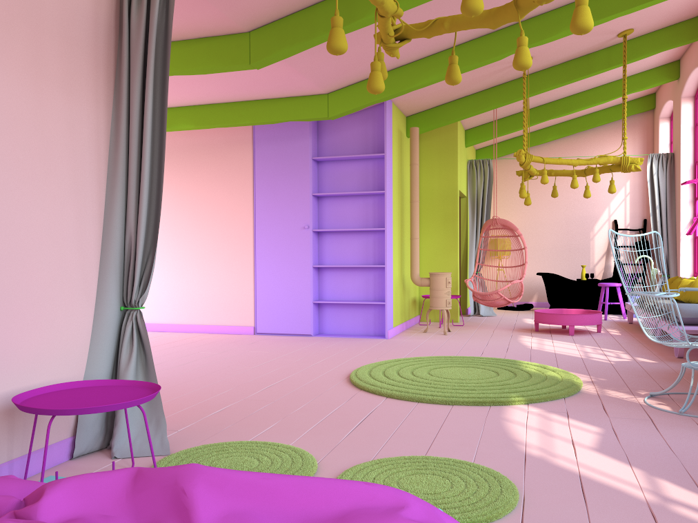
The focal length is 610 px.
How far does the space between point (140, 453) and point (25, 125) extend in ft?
5.70

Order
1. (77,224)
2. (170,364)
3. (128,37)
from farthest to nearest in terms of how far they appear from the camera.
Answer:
(170,364), (128,37), (77,224)

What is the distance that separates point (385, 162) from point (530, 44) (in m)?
2.19

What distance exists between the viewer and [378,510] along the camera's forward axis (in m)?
1.53

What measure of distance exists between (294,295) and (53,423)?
200 inches

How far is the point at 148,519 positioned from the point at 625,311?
9.89m

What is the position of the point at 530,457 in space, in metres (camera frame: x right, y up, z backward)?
(0.94, -1.01, -3.14)

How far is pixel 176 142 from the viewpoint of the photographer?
8.59 metres

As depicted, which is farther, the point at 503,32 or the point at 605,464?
the point at 503,32

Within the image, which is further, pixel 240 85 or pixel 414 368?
pixel 240 85

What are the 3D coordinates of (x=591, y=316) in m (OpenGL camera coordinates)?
(3.16, -0.72, -7.97)

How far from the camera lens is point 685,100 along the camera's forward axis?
9.59 meters

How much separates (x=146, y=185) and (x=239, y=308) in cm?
503

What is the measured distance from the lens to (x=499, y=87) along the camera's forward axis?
8.48 metres

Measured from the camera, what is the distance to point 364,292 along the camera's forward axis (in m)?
8.05

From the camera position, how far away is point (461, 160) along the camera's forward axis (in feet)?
33.2

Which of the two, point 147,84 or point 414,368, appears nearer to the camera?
point 147,84

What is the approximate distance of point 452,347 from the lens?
6985 millimetres

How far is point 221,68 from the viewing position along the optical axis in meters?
5.27

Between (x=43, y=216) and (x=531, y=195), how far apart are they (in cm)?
1082

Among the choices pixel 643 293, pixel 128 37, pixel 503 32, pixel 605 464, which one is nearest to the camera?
pixel 605 464

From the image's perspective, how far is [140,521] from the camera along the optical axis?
1.52 m

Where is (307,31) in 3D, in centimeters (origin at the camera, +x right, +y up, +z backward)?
(-34, 187, -499)
